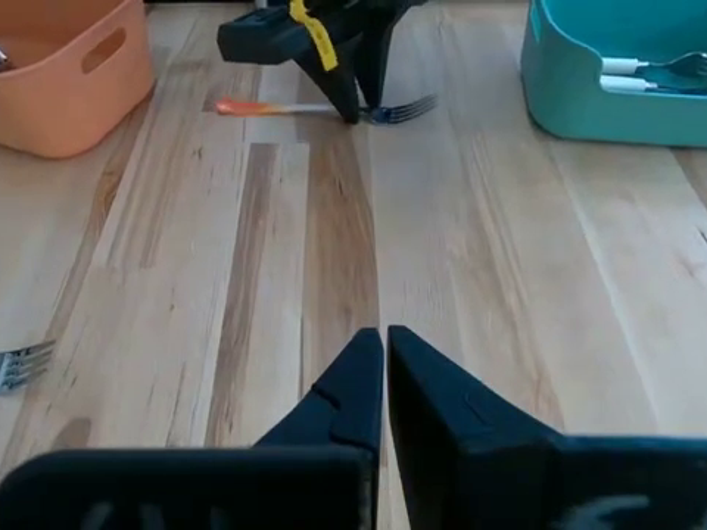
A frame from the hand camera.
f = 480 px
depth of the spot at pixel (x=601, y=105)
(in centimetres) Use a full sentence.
From the lens, the spot at pixel (x=601, y=105) is about 32.5 cm away.
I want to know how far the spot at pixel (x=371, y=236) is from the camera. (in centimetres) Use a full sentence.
From the viewpoint of this photo, the spot at pixel (x=371, y=236) is 30.6 cm away.
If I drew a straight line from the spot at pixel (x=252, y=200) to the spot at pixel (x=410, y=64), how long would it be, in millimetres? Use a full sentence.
The straight-line distance between the spot at pixel (x=252, y=200) and the spot at pixel (x=410, y=64) is 204 mm.
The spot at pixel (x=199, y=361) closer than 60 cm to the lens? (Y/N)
Y.
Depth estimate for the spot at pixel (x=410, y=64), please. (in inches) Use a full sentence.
The range from the camera to the spot at pixel (x=410, y=64) is 16.6 in.
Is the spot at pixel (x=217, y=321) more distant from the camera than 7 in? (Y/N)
Y.
